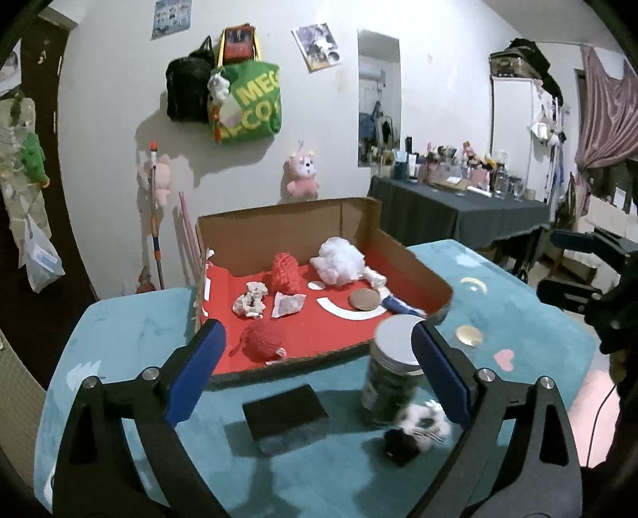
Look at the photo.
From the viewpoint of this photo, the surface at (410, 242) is 1137 millimetres away.
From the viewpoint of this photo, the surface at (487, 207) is 903 millimetres away.
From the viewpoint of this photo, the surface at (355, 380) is 278 millimetres away.
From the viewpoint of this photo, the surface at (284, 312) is 375 millimetres away.
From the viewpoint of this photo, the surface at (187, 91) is 731 millimetres away.
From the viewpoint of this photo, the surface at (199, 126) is 968 millimetres away.
